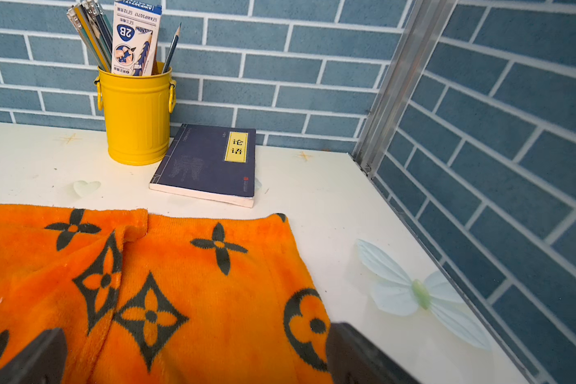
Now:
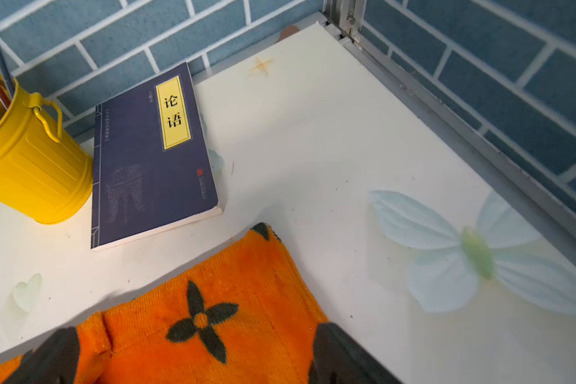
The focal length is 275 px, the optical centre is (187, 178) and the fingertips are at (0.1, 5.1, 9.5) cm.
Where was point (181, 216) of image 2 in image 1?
[223, 193]
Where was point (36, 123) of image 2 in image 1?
[167, 92]
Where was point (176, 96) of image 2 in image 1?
[243, 141]
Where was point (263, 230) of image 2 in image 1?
[282, 217]
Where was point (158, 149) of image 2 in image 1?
[219, 158]
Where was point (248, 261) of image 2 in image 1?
[264, 230]
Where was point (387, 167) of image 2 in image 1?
[373, 233]
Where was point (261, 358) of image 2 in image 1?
[254, 282]
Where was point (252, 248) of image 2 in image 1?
[271, 224]
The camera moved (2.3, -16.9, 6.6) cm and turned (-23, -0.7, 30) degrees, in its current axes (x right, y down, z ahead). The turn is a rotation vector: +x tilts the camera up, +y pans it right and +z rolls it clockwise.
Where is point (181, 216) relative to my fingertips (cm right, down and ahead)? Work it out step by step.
Match in image 1: (223, 193)
Lens distortion: small
With the camera's turn undone = (223, 193) rotated by (23, 0.7, -30) degrees = (202, 61)
Shift in y = 61 - 216 = -155 px
Pixels from centre = 61 - 178 = -117 px
Depth = (focal length * move down - pixels from centre * move ahead) / shift = (275 * (-16.9) - (-117) * 6.6) / (-155) = (-4647.5 - (-772.2)) / (-155) = -3875.3 / (-155) = 25.0 cm
Right of the camera ≈ -0.5 cm
Down from the camera ≈ 3.3 cm
Offset = (right, down, depth) - fingertips = (-0.5, 3.3, 25.0) - (0.1, 5.1, 9.5) = (-0.6, -1.8, 15.5) cm
If I closed now, would that point be between the fingertips? no
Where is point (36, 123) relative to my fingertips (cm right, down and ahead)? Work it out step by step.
Match in image 1: (167, 92)
Lens distortion: small
With the camera's turn undone = (167, 92) rotated by (23, 0.7, -30) degrees = (84, -20)
Shift in y = -20 - 123 = -143 px
Pixels from centre = -20 - 178 = -198 px
Depth = (focal length * move down - pixels from centre * move ahead) / shift = (275 * (-16.9) - (-198) * 6.6) / (-143) = (-4647.5 - (-1306.8)) / (-143) = -3340.7 / (-143) = 23.4 cm
Right of the camera ≈ -12.9 cm
Down from the camera ≈ -4.3 cm
Offset = (right, down, depth) - fingertips = (-12.9, -4.3, 23.4) - (0.1, 5.1, 9.5) = (-13.0, -9.4, 13.9) cm
If I closed now, would that point be between the fingertips? no
